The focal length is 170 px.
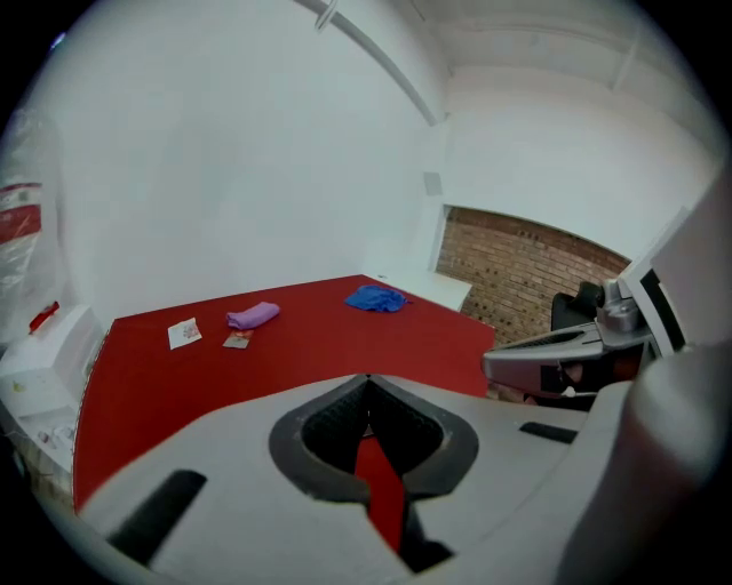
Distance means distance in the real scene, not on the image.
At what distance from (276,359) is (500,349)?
40.2 centimetres

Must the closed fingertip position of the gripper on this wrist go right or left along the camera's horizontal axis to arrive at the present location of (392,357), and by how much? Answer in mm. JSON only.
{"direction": "right", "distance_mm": 62}

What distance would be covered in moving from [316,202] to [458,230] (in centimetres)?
150.6

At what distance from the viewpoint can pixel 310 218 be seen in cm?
72.7

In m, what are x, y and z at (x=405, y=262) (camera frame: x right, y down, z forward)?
(0.368, -0.277, 1.570)

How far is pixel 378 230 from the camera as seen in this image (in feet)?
3.672

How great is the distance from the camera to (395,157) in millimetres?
996

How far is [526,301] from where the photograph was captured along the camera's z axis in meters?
1.304

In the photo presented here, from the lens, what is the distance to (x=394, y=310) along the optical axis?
677 mm

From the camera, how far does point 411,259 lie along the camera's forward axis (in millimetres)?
1648

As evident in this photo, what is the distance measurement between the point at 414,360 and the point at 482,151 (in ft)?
6.310

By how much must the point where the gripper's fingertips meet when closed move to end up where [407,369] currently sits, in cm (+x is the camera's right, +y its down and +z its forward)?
(9.2, 13.3, 27.7)

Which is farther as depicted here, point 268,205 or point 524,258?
point 524,258

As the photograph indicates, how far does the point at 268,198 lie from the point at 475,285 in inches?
72.69

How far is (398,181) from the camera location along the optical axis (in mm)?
1107

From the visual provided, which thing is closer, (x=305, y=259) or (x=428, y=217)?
(x=305, y=259)

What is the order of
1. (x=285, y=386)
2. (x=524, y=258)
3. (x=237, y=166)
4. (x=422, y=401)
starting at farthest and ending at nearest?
(x=524, y=258)
(x=237, y=166)
(x=285, y=386)
(x=422, y=401)

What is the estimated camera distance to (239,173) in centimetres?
44.1

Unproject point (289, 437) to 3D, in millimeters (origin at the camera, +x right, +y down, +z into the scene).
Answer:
(-26, 49, 45)

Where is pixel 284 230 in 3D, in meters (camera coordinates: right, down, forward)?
(-0.336, -0.255, 0.653)

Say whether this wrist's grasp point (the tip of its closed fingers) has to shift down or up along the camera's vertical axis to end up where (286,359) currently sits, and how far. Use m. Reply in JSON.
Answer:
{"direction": "down", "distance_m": 0.099}

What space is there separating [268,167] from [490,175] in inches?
68.59

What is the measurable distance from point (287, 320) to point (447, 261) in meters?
1.731

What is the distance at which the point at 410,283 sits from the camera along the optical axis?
1.110 metres

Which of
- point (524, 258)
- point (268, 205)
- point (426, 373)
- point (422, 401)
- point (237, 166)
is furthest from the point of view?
point (524, 258)

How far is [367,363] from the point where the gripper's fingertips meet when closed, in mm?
304
